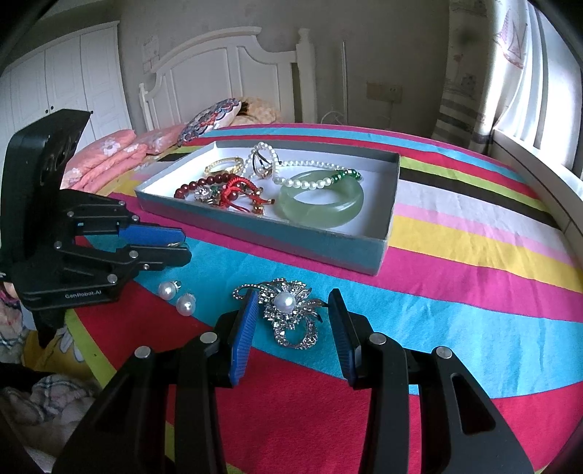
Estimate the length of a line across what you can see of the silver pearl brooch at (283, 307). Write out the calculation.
Real span: about 3.0 cm
Endpoints: (269, 321), (307, 285)
Span in pixels = sqrt((307 - 269)^2 + (321 - 285)^2) = 52 px
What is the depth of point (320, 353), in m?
0.112
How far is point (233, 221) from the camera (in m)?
0.173
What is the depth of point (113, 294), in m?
0.106
